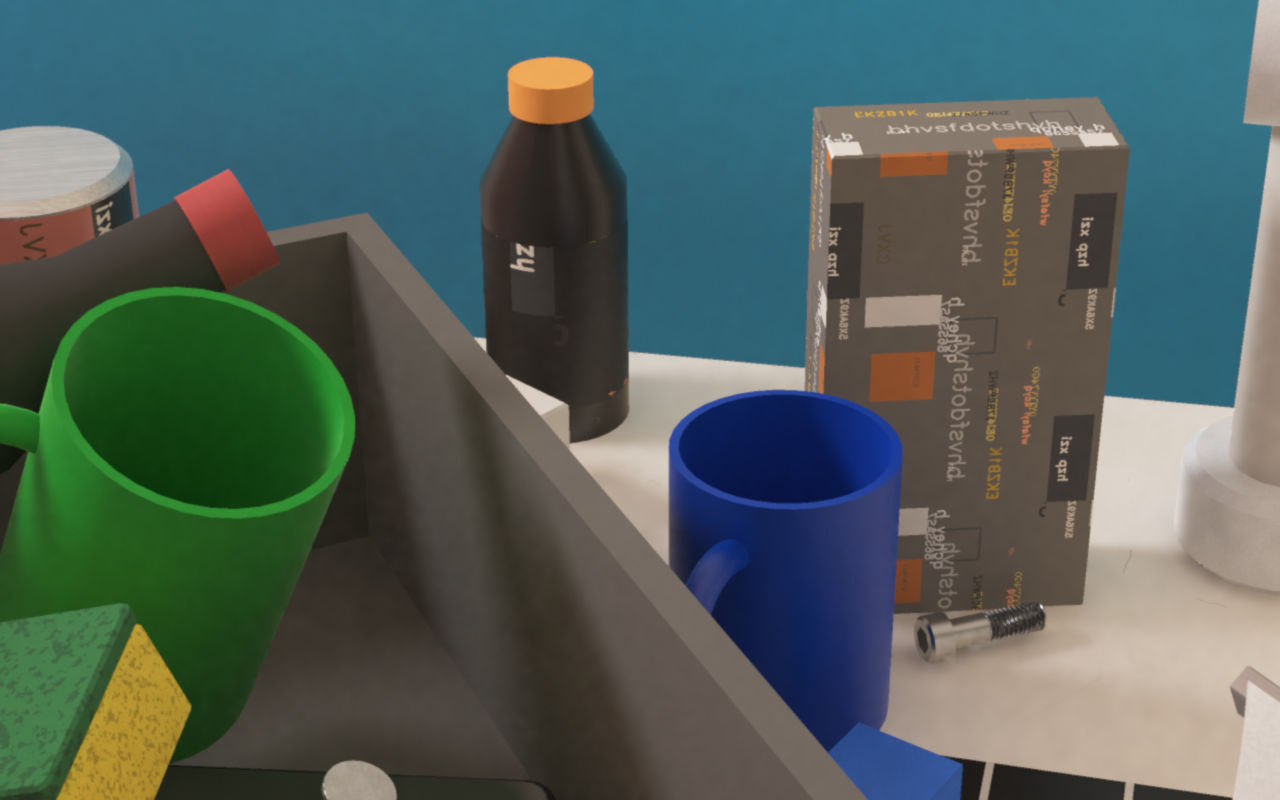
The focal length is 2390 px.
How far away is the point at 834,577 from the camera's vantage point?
27.14 inches

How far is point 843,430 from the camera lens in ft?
2.398

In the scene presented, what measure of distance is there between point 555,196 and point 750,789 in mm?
335

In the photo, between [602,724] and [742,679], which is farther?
[602,724]

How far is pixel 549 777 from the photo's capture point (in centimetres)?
69.5

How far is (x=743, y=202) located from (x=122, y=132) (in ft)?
0.977

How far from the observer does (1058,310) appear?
0.738 meters

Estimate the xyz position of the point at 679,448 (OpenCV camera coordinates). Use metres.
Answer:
(0.012, 0.014, 0.711)

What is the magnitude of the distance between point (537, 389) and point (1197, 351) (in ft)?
1.138

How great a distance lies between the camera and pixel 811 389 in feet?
2.537

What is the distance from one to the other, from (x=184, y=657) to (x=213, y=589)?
3.0 centimetres

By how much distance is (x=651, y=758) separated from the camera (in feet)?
2.004

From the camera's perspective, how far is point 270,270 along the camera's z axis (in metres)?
0.765

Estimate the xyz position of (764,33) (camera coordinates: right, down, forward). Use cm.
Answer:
(5.4, -16.0, 103.8)

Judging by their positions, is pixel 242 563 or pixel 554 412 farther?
pixel 554 412

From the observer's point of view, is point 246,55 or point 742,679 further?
point 246,55

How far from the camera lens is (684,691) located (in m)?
0.579
